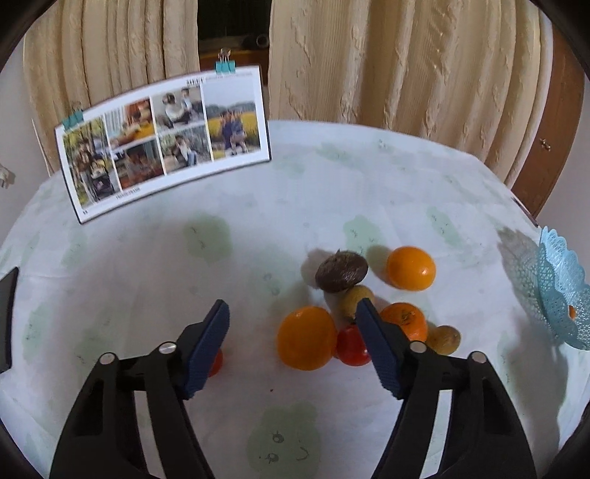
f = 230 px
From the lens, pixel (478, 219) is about 25.8 centimetres away.
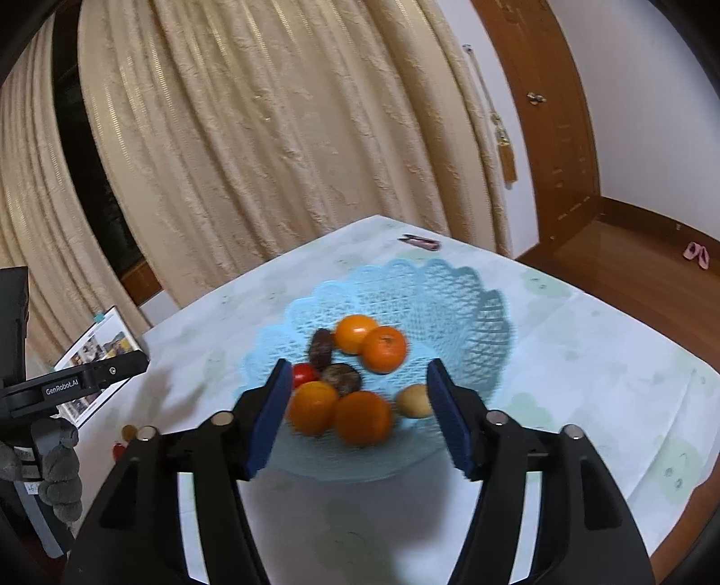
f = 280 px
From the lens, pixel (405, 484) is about 14.2 centimetres away.
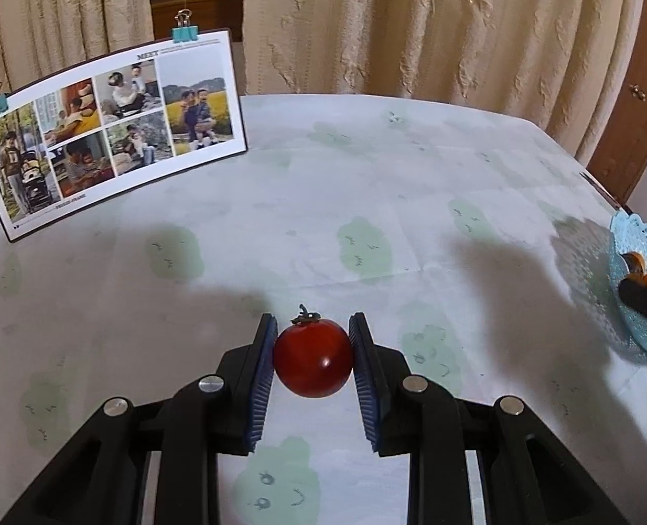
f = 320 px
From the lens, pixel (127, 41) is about 38.6 centimetres away.
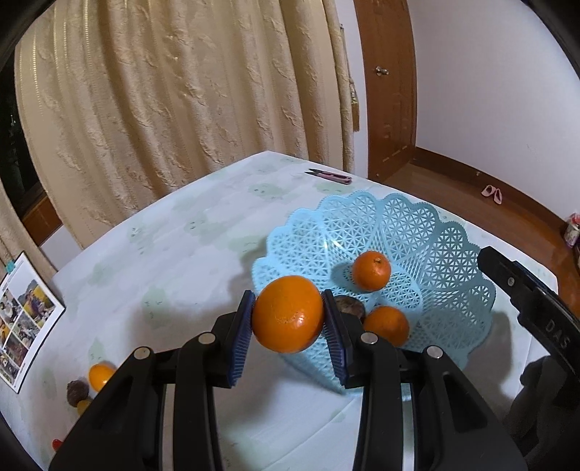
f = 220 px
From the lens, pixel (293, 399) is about 14.5 centimetres away.
